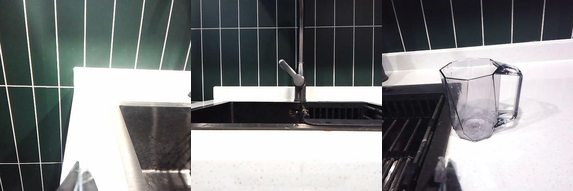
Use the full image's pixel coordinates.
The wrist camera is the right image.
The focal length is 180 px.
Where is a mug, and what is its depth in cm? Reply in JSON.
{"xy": [478, 100], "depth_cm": 23.1}
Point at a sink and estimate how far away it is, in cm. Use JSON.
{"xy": [385, 131], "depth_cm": 40.8}
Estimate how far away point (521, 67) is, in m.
0.50
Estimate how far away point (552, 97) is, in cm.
34.3
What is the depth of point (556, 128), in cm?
26.7
